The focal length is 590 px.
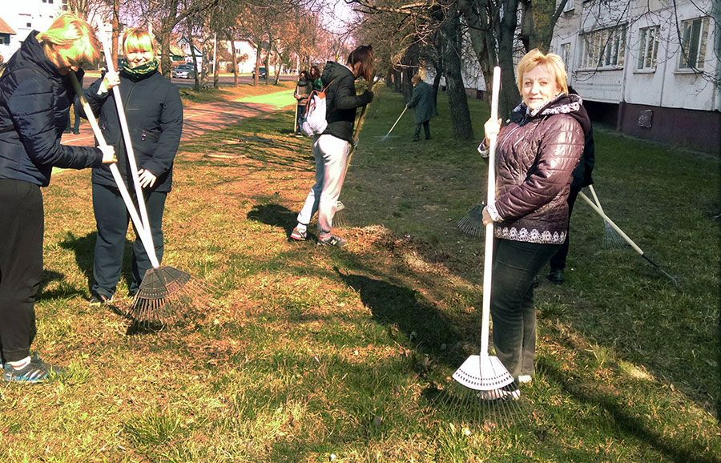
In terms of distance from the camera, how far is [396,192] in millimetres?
9859

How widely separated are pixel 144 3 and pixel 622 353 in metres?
20.3

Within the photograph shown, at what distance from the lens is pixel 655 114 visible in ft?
58.3

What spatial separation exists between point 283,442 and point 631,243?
4.31 m

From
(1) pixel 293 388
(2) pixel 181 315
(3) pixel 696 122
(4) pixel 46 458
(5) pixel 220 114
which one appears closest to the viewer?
(4) pixel 46 458

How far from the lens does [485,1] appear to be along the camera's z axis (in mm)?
10891

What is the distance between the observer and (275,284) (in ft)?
16.8

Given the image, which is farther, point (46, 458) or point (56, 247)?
point (56, 247)

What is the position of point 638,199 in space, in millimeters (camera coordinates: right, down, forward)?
(4389, -500, 9344)

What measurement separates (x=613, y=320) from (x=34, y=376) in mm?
4103

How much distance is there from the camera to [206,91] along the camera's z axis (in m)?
35.3

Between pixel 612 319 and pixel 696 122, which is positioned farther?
pixel 696 122

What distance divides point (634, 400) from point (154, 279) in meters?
3.08

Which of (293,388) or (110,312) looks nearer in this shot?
(293,388)

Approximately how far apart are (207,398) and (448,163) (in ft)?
34.3

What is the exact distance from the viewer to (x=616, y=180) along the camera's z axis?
11008mm

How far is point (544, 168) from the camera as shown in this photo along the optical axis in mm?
2889

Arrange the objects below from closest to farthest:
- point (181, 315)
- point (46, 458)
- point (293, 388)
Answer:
point (46, 458), point (293, 388), point (181, 315)

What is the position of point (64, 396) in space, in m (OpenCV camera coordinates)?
(-1.65, 0.92, 3.29)

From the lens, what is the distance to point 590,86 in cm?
2341

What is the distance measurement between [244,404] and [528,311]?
1.68 meters

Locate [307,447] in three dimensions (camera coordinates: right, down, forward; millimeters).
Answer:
(-267, 1080, 2957)

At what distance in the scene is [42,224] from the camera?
133 inches
